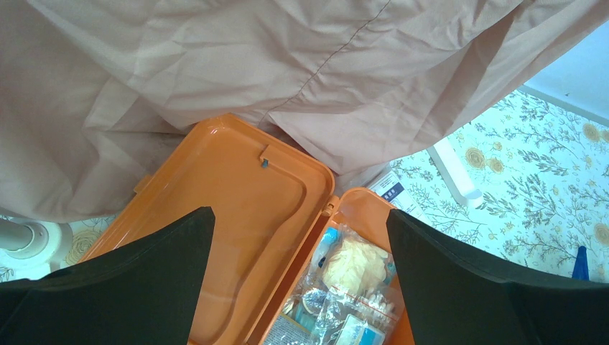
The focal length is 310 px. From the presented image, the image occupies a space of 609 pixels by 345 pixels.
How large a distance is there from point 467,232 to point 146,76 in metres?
0.46

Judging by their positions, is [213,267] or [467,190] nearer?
[213,267]

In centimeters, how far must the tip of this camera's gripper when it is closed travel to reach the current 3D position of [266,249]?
15.0

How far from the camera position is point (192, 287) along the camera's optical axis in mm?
120

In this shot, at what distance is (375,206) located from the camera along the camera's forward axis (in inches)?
12.93

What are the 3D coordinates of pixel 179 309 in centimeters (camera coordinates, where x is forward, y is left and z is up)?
(10.7, 4.4, -4.7)

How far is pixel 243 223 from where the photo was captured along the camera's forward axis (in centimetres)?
30.0

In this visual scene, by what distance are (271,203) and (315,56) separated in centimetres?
15.0

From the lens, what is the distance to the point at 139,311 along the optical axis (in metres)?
0.08

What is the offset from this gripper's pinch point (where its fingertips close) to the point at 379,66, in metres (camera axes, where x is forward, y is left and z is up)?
(0.078, -0.056, 0.099)

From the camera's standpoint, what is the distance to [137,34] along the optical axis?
178 millimetres

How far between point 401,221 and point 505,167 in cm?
48.8

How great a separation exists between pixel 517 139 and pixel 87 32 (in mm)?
620

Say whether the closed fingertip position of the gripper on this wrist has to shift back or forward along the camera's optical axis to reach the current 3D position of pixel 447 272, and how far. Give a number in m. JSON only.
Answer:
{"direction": "back", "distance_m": 0.061}

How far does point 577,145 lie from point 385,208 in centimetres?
50.1

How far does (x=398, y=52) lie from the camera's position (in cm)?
21.3

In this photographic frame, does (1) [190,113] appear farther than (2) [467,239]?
No

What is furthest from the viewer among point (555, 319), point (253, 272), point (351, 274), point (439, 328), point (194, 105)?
point (351, 274)

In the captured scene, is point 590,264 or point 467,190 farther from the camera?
point 590,264

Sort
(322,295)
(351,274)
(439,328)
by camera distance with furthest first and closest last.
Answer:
(351,274) → (322,295) → (439,328)

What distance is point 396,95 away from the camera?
1.015 ft

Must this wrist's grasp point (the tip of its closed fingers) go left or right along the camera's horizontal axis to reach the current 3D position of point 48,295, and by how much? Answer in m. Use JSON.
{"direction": "left", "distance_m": 0.042}

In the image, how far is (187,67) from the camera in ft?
0.70

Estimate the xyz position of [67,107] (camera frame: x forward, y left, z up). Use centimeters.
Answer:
(27.6, 21.5, 6.2)

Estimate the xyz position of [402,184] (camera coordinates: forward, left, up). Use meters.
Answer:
(0.459, -0.143, -0.013)

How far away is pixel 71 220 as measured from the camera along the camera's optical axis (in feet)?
0.99

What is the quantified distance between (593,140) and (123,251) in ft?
2.58
